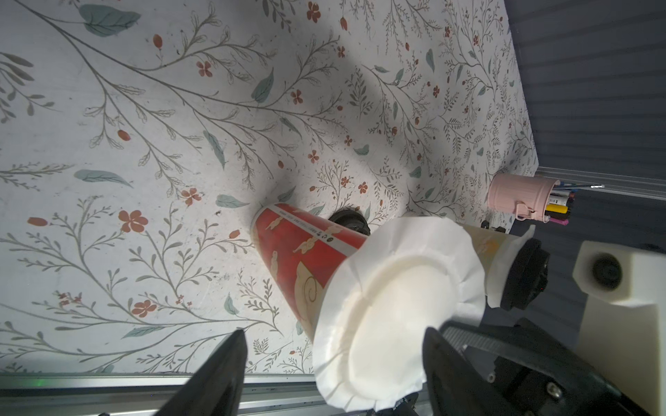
Operator: Is the red cup seen at (304, 244) leftwards compared to the claw? Answer yes or no.
Robot: yes
Operator: Tell me whether the jaws would still fall short of the red cup seen at (304, 244) once pushed 7 inches along their axis. Answer yes or no.
Robot: no
